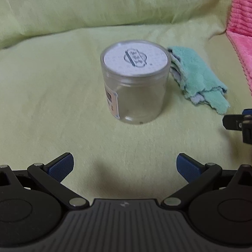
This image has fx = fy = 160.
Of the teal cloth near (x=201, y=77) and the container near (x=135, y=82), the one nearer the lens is the container.
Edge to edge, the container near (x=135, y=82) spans 7.6 centimetres.
